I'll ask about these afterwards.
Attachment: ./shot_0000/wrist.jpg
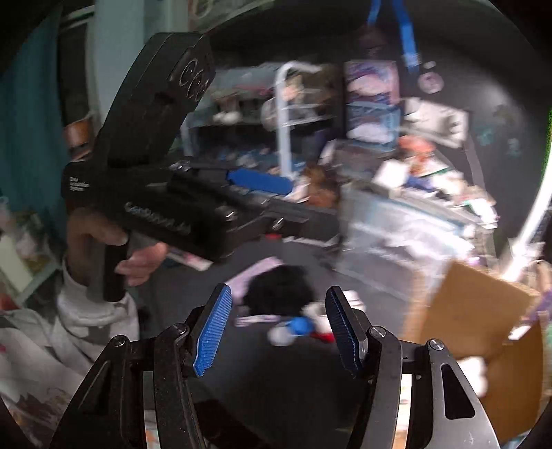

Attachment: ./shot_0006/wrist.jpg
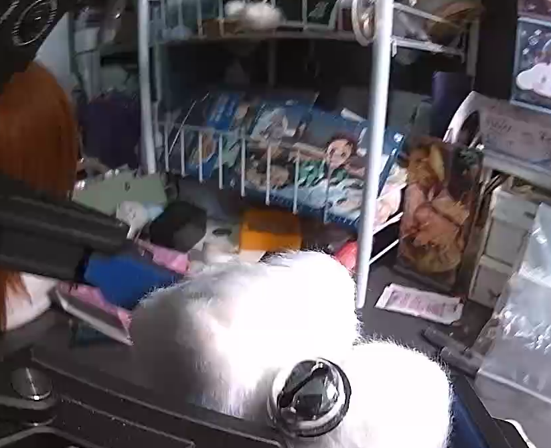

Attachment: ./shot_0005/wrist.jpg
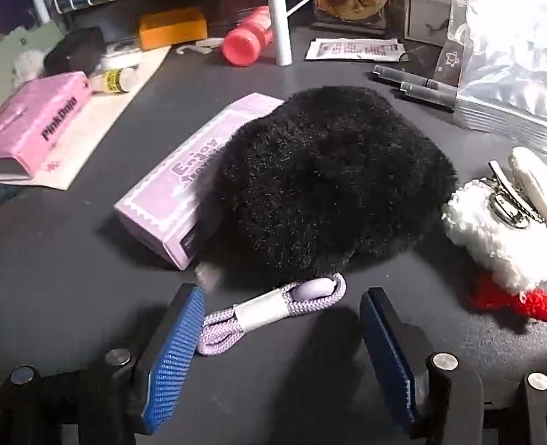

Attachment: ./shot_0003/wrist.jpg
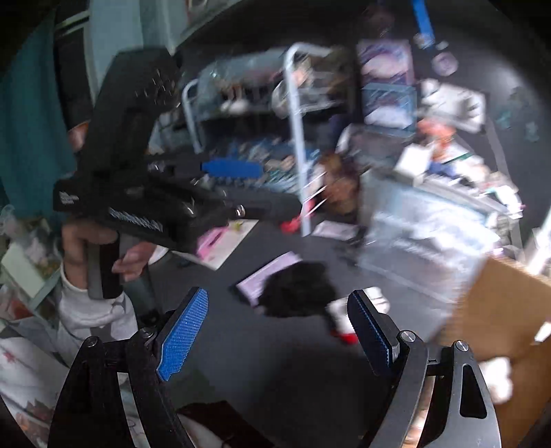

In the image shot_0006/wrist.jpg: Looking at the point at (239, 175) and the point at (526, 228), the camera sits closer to the point at (526, 228).
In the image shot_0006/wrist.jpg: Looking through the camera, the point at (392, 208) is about 0.412 m away.
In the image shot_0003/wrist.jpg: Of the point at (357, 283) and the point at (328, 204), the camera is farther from the point at (328, 204).
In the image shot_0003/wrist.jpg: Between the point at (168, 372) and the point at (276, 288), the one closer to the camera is the point at (168, 372).
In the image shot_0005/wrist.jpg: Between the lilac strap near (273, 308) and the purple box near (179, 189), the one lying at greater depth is the purple box.
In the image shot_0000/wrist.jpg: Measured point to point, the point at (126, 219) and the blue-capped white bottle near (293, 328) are 0.272 m apart.
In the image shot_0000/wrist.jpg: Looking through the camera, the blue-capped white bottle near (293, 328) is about 0.292 m away.
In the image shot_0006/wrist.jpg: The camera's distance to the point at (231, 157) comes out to 0.484 m.
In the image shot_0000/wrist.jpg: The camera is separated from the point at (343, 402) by 0.201 m.
